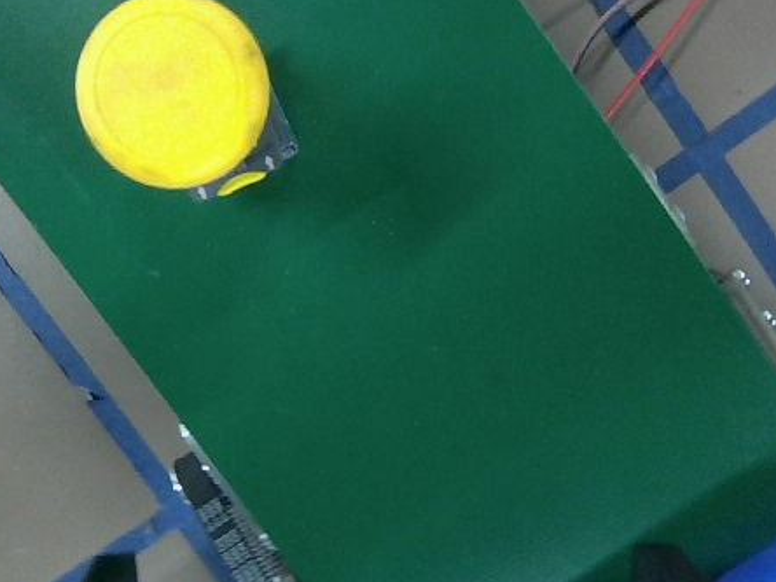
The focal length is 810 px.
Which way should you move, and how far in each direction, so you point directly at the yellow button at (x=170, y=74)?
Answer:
left: 1.6 inches / up: 3.8 inches
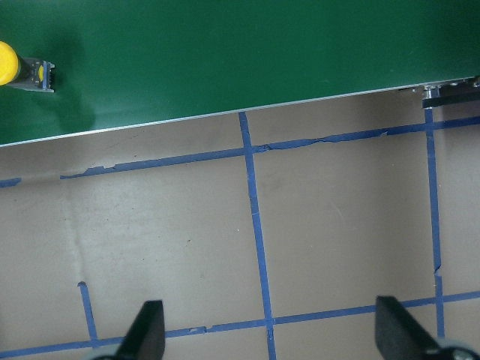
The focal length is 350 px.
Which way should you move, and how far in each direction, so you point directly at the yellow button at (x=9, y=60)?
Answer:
left: 8.6 inches / up: 5.8 inches
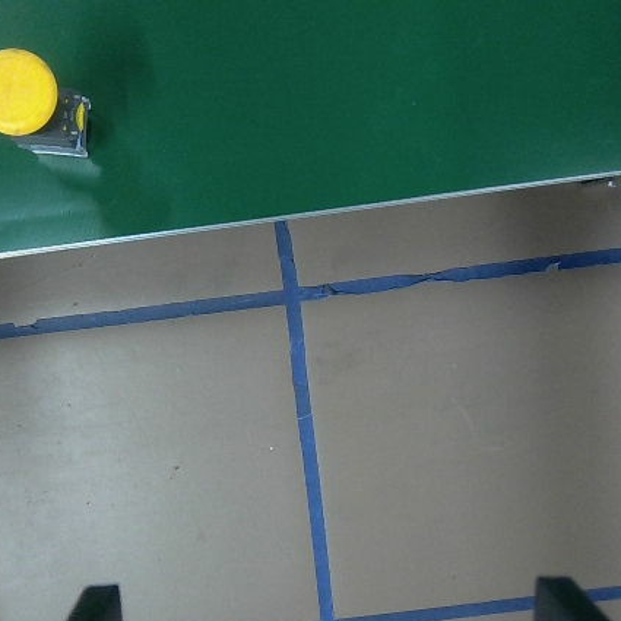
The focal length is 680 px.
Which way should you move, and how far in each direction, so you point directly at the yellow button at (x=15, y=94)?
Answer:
left: 5.3 inches / up: 6.3 inches
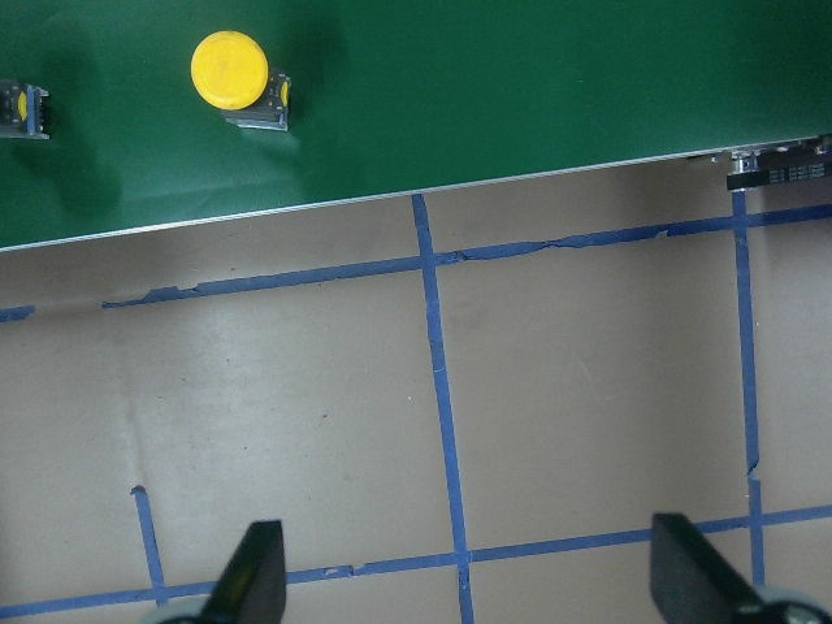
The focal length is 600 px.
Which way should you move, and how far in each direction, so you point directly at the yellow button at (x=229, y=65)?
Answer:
left: 4.4 inches / up: 6.6 inches
